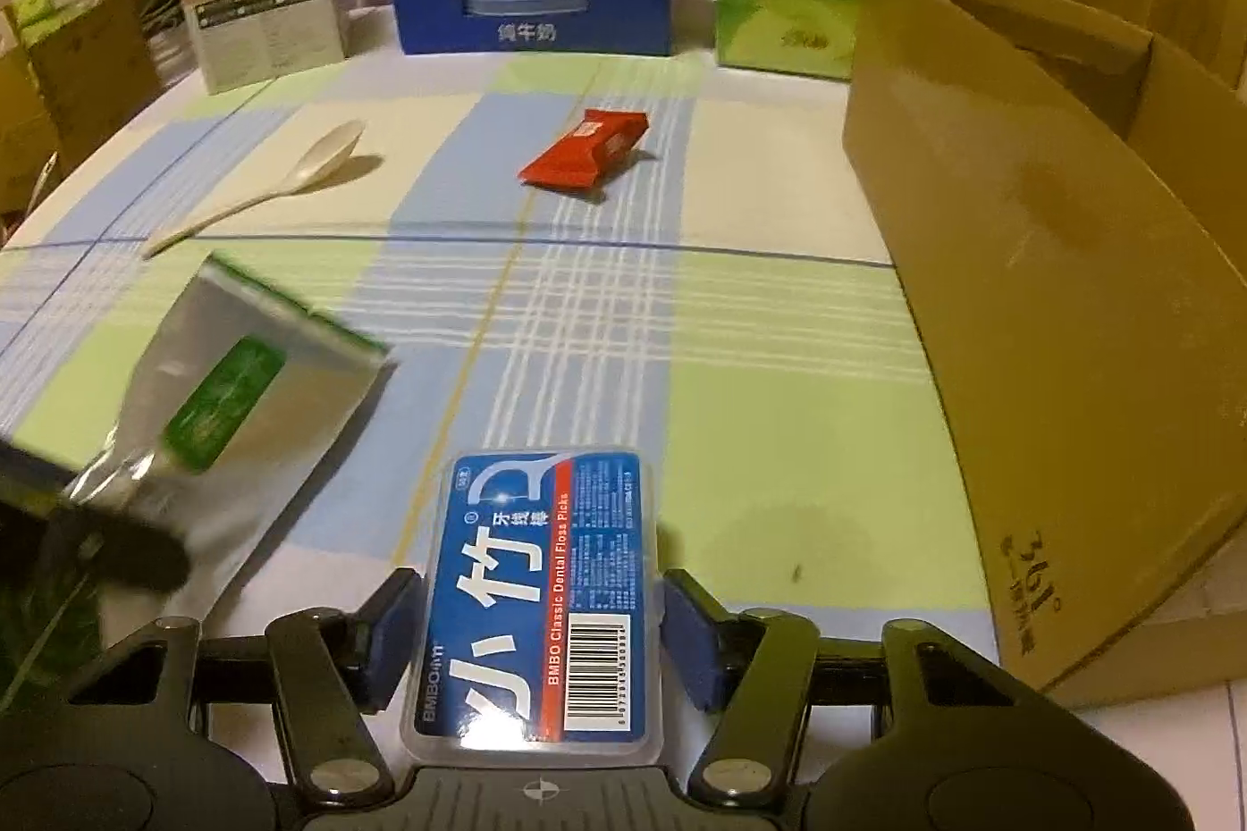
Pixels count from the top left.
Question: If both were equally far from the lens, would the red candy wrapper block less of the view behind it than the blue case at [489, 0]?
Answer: yes

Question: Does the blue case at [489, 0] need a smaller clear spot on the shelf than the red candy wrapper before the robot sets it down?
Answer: no

